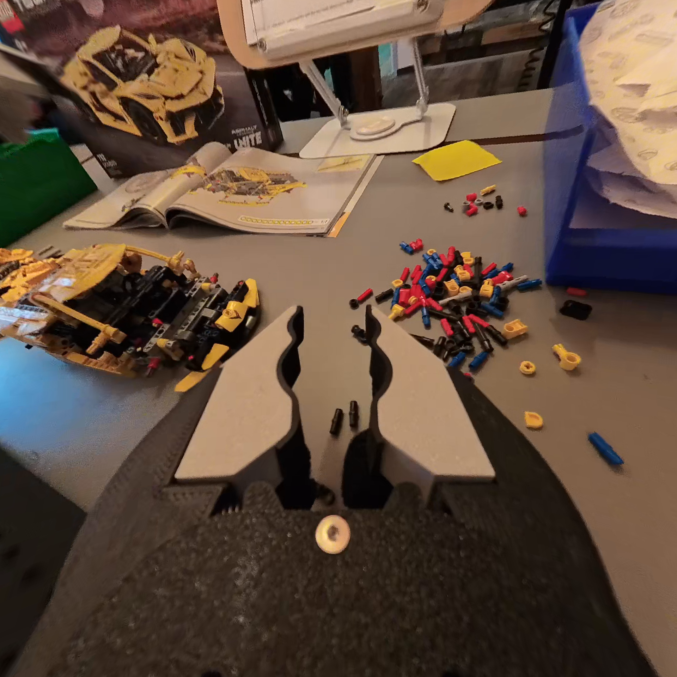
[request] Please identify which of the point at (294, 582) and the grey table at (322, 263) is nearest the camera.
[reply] The point at (294, 582) is closer to the camera.
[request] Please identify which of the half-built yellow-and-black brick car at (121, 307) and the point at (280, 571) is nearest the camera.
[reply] The point at (280, 571) is closer to the camera.
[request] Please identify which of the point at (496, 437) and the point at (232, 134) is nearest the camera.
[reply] The point at (496, 437) is closer to the camera.
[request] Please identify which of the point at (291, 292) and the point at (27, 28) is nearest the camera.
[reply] The point at (291, 292) is closer to the camera.
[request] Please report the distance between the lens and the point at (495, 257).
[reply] Approximately 24.0cm.
